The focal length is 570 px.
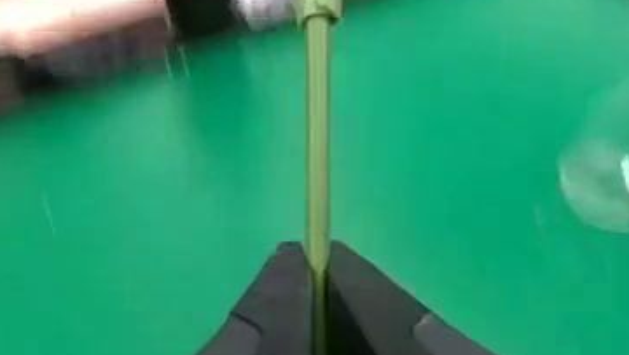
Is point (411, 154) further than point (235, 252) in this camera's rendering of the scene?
Yes

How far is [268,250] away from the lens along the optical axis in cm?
38.8

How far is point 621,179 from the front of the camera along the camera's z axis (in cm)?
41.1

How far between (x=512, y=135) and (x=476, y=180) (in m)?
0.06

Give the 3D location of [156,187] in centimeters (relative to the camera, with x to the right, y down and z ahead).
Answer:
(-12.3, 0.8, 42.7)

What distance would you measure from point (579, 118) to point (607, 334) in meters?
0.17

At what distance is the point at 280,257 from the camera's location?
9.5 cm

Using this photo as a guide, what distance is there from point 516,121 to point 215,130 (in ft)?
0.77

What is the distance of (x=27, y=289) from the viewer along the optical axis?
0.37 meters

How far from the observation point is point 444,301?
0.36 meters

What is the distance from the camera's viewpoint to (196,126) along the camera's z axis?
1.523 ft

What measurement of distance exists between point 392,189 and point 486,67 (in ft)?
0.51

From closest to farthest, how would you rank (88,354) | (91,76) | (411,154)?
(88,354), (411,154), (91,76)

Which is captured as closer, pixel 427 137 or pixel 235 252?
pixel 235 252

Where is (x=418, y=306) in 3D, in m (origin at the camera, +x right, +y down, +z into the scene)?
(0.014, 0.018, 0.079)

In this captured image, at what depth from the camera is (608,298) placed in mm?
363

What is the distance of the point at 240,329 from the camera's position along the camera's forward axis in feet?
0.23

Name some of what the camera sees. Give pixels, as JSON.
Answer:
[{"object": "tulip stem", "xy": [313, 126]}]
